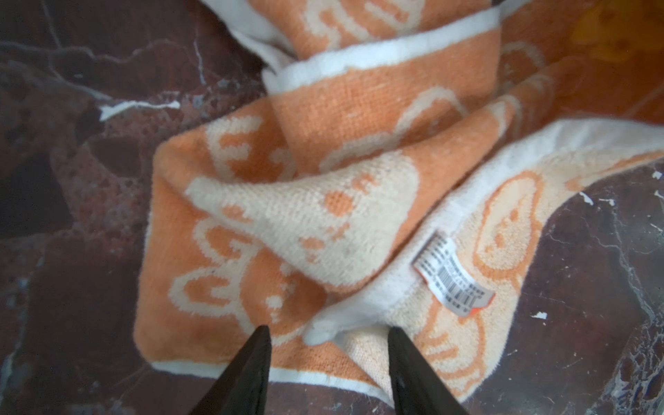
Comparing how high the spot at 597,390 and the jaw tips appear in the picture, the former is lower.
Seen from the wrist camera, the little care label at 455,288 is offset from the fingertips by 4.9cm to the right.
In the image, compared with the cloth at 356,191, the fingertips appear lower.
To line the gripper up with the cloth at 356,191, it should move 0.8cm to the right and 6.3cm up.
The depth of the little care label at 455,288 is 9.1cm.
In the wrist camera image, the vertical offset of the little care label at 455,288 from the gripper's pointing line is 2.0cm up.
